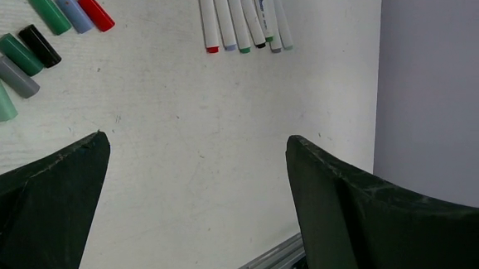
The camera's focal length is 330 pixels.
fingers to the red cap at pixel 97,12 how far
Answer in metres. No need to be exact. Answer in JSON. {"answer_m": 0.16}
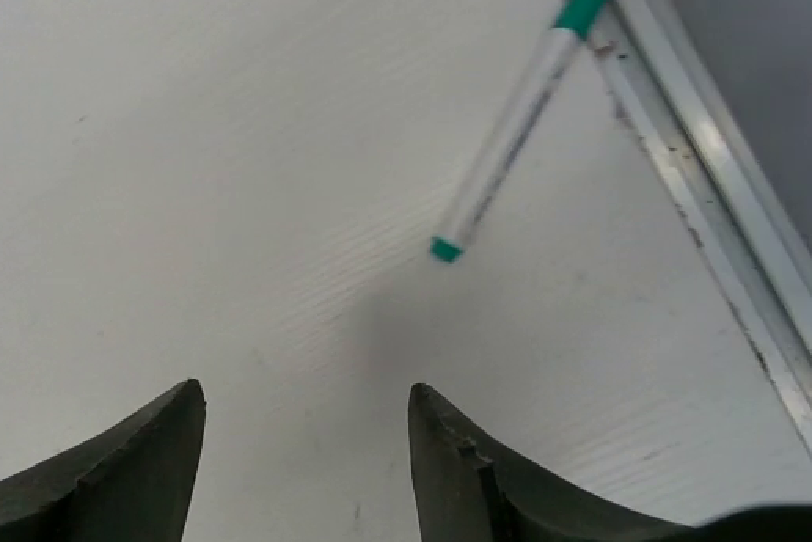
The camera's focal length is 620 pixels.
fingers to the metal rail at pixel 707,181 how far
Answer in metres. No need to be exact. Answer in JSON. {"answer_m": 0.18}
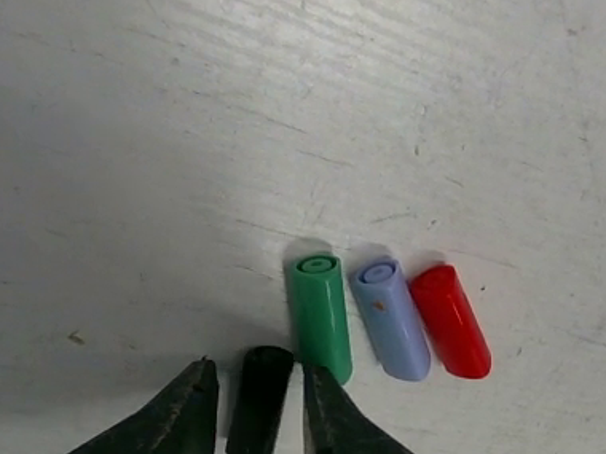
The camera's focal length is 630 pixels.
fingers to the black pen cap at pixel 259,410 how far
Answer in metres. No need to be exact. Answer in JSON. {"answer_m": 0.01}
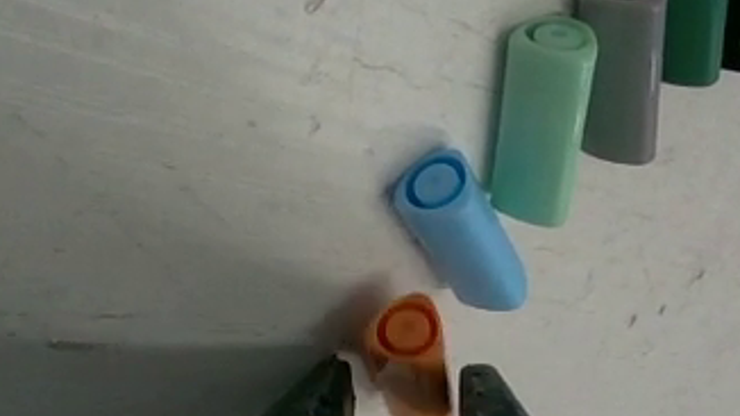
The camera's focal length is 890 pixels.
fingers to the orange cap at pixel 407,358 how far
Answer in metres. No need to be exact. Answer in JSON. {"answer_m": 0.01}
